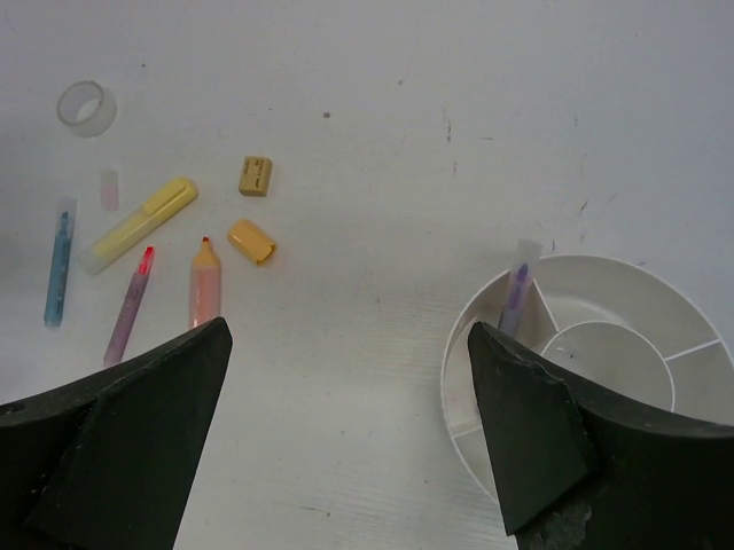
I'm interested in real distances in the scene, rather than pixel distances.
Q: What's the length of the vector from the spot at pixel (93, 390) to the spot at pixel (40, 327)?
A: 0.377 m.
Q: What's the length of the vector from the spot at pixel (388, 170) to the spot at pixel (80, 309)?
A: 0.292 m.
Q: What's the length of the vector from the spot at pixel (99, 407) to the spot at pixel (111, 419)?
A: 0.005 m.
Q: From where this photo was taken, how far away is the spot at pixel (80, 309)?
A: 0.385 m.
